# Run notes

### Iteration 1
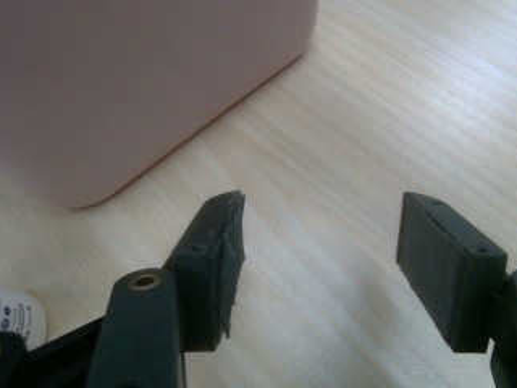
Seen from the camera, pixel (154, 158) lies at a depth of fourteen centimetres.

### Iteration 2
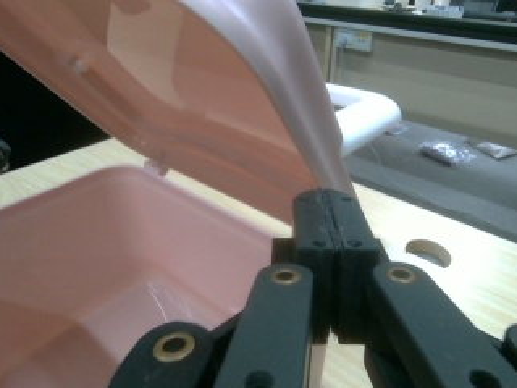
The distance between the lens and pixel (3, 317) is twenty-seven centimetres.
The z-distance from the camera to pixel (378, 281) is seven centimetres.
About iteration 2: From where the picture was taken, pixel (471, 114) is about one hundred thirty-three centimetres away.
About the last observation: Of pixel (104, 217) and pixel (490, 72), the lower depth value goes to pixel (104, 217).
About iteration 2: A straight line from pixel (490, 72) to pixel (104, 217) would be one hundred forty-four centimetres long.
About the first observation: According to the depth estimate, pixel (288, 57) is sixteen centimetres from the camera.
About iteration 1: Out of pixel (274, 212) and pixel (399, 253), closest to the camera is pixel (399, 253).
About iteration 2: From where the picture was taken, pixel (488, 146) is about one hundred ninety-six centimetres away.
